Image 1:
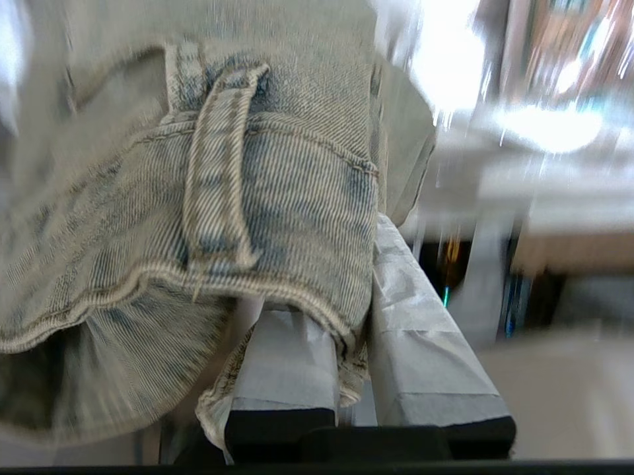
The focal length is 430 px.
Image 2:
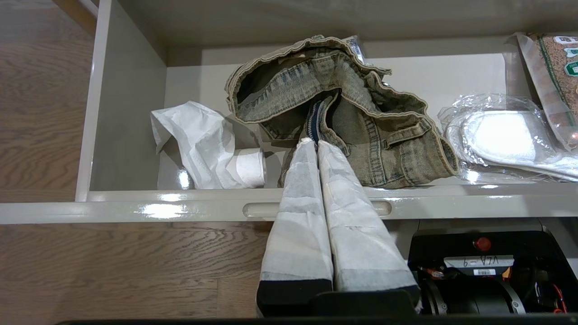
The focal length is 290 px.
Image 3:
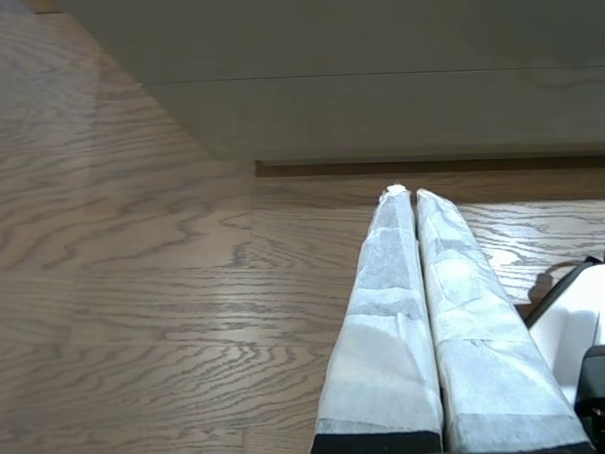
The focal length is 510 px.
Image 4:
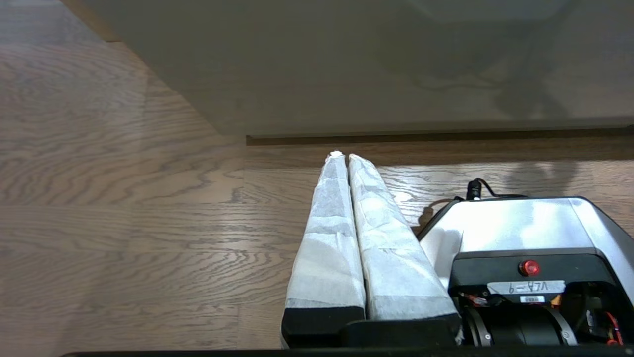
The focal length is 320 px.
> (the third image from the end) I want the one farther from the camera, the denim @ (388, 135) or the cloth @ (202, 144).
The cloth is the more distant one.
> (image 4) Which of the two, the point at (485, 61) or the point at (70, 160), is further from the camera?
The point at (70, 160), by depth.
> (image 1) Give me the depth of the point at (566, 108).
That's 0.537 m.
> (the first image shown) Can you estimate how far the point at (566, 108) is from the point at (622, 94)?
It comes to 0.080 m.
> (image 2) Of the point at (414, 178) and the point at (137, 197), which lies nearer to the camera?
The point at (414, 178), I think.
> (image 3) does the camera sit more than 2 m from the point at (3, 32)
no
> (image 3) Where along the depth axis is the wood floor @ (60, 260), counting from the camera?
Roughly 0.959 m.
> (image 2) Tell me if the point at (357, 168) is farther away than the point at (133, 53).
no
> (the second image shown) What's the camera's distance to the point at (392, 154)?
It's 0.284 m away.
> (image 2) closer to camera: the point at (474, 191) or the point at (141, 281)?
Pretty sure it's the point at (474, 191).
